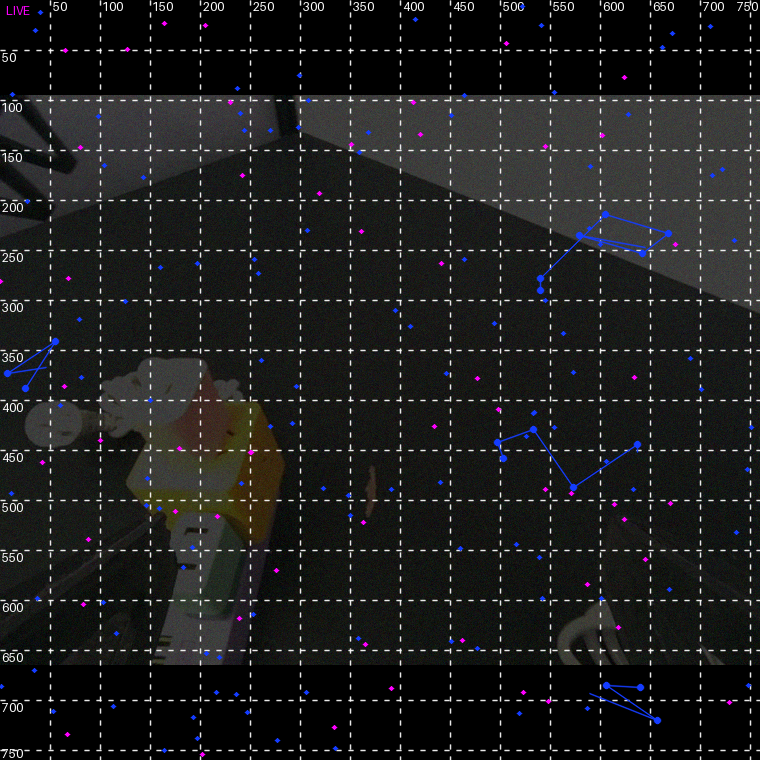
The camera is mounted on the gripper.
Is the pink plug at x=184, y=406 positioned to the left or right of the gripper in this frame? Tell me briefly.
From what I can see, left.
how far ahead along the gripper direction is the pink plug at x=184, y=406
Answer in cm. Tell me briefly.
About 11.4cm along the axis.
